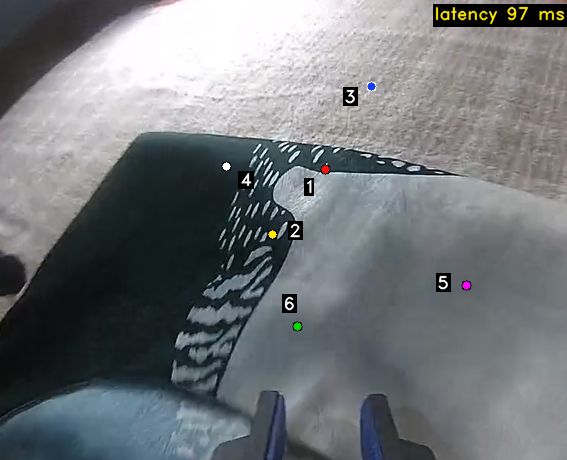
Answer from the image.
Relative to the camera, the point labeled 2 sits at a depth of 0.18 m.
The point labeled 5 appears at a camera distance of 0.15 m.
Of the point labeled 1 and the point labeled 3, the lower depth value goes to the point labeled 1.
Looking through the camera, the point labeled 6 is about 0.16 m away.
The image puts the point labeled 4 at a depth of 0.21 m.
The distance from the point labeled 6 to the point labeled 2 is 0.04 m.
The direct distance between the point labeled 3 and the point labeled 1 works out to 0.09 m.
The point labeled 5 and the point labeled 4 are 0.12 m apart.
